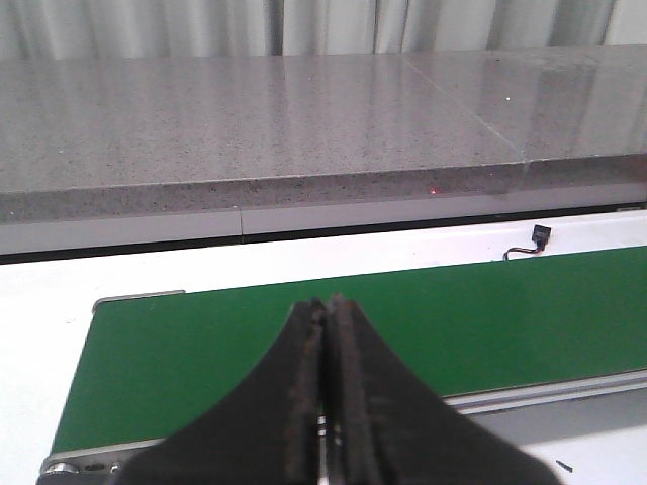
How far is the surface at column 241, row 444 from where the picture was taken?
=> 62mm
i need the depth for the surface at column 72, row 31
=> 1081mm
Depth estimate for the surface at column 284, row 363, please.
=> 87mm
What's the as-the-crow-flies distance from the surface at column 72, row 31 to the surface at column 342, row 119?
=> 694mm
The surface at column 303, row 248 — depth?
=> 640mm
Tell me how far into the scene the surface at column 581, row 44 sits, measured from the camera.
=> 1284mm
